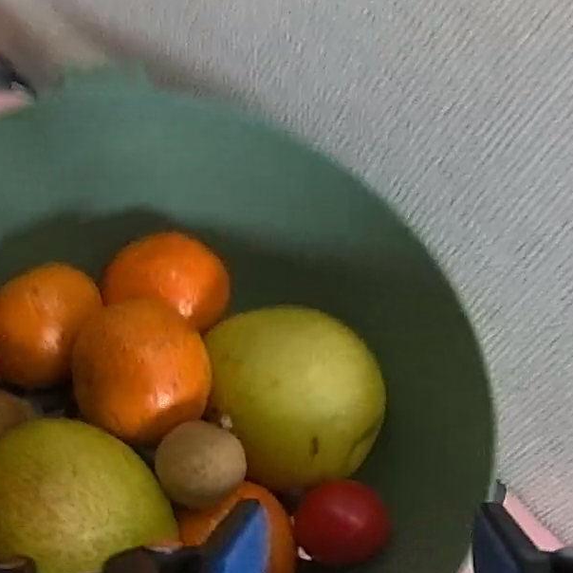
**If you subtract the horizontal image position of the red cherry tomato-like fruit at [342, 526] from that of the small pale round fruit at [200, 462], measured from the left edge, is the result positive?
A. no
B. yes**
A

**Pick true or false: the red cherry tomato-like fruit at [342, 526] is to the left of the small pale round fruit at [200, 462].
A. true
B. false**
B

